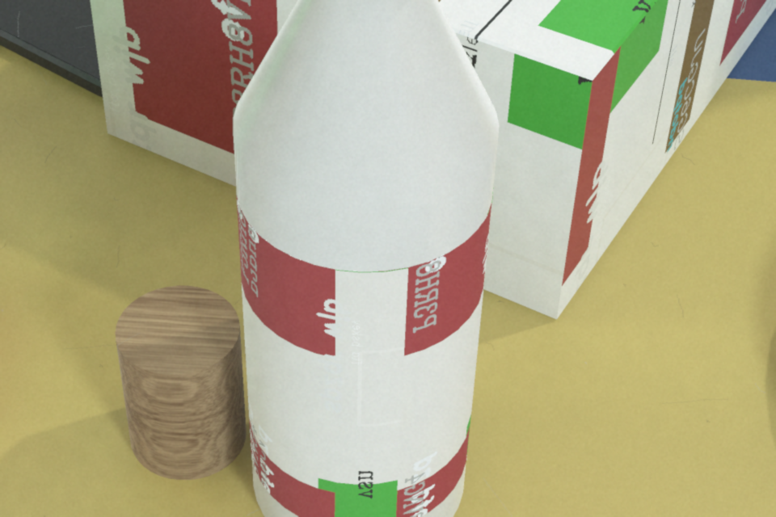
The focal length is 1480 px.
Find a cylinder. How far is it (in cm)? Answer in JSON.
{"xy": [183, 381], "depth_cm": 41.2}
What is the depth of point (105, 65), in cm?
53.6
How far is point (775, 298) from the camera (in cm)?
50.5
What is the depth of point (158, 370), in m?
0.41
